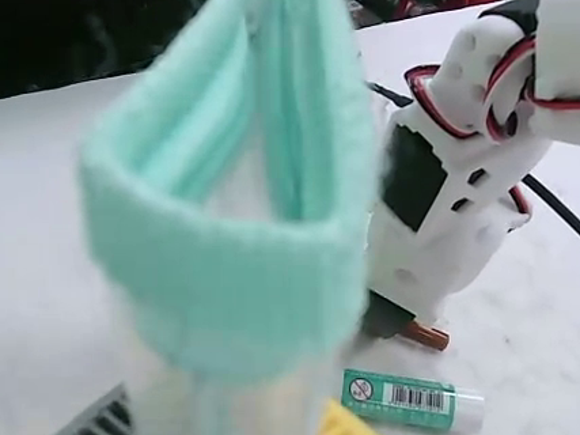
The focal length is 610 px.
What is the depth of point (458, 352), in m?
0.297
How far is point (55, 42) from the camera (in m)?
0.586
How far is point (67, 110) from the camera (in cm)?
42.8
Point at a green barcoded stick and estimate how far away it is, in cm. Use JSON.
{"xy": [414, 403], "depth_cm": 26.3}
